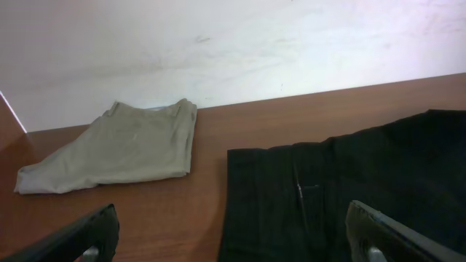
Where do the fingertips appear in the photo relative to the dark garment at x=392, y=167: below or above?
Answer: Below
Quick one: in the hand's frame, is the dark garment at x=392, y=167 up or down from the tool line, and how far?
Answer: Down 12.7 cm
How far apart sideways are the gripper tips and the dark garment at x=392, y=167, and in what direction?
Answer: Right 23.4 cm
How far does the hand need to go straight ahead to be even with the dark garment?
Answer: 21.8 cm
